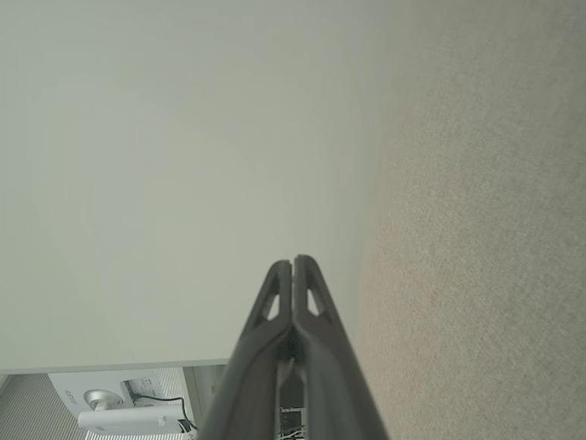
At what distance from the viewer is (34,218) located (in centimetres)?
79.7

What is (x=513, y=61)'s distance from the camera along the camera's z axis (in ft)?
0.587

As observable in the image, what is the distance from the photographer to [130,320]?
941mm

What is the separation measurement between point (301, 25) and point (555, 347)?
2.079 feet

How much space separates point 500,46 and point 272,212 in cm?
64.5

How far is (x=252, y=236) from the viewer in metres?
0.839

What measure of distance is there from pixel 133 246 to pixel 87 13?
18.02 inches

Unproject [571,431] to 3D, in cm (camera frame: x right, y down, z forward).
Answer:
(11.1, 8.4, 14.3)

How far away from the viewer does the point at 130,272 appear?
0.872m

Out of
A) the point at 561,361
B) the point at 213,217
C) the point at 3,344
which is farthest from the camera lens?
the point at 3,344

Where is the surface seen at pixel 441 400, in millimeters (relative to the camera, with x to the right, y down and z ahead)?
(99, 121, 245)

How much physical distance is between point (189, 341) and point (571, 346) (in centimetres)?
96.0

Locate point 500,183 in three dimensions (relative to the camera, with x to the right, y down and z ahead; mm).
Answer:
(103, -18, 186)

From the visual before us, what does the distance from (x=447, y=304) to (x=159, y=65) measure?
0.639 metres

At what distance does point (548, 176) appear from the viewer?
15.6 centimetres

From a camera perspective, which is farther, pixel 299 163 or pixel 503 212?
pixel 299 163

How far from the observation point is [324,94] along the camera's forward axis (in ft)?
2.303

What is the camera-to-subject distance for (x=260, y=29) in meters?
0.649

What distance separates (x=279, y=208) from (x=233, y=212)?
9.9cm

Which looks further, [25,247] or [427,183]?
[25,247]

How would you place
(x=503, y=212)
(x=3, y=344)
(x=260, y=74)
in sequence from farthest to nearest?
(x=3, y=344) → (x=260, y=74) → (x=503, y=212)

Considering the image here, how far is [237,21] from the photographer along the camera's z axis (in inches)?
25.32

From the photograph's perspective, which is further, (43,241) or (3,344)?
(3,344)
